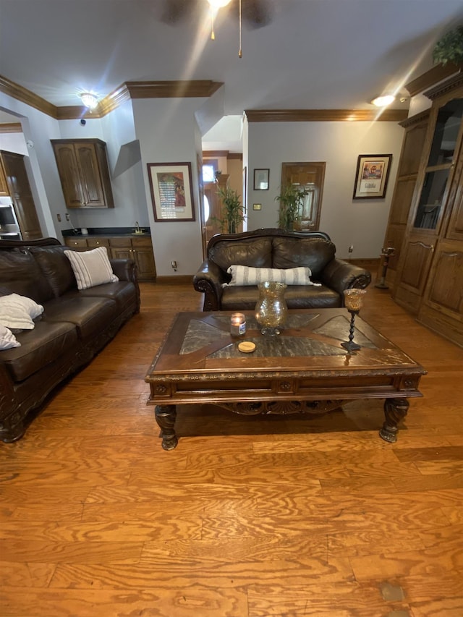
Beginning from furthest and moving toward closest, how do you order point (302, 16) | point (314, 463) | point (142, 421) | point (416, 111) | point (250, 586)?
point (416, 111)
point (302, 16)
point (142, 421)
point (314, 463)
point (250, 586)

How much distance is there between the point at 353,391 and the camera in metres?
1.32

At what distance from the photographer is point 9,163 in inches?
149

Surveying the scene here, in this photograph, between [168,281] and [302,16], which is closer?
[302,16]

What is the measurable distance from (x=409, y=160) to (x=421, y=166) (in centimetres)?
76

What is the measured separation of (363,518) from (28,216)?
5331 millimetres

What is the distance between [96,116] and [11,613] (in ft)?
17.7

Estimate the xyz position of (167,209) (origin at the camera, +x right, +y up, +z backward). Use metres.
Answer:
(-0.99, 1.53, -4.04)

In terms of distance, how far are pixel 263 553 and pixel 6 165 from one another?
525cm

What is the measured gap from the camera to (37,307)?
199 centimetres

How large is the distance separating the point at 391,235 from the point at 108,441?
171 inches

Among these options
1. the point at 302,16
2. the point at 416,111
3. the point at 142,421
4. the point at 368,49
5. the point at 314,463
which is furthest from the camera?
the point at 416,111

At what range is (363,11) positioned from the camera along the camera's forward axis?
7.20ft

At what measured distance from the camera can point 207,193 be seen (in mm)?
7453

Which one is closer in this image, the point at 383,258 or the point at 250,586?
the point at 250,586

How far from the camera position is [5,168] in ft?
12.2

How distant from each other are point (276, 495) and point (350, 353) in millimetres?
766

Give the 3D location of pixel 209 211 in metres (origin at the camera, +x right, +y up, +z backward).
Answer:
(-0.65, 2.85, -7.67)

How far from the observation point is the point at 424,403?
1.72 meters

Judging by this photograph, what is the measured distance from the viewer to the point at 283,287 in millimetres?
1621

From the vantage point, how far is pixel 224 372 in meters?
1.26

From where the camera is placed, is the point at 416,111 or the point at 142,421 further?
the point at 416,111

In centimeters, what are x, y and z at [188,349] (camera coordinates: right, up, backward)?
(-24, -23, -144)
